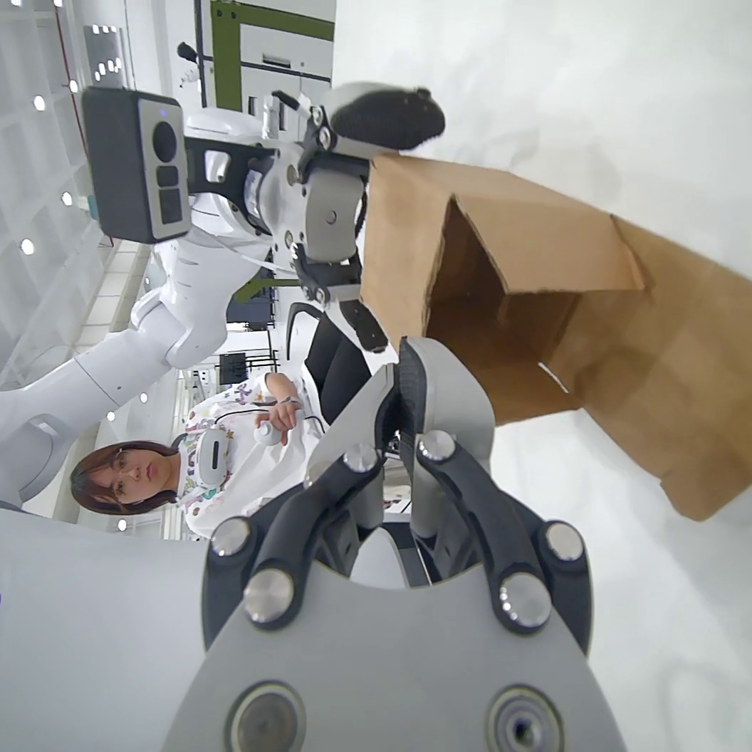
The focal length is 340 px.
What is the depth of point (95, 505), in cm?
74.2
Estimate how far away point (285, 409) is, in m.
0.886
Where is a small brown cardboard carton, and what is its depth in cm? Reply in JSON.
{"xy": [565, 306], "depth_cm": 16.9}
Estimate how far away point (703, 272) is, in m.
0.112
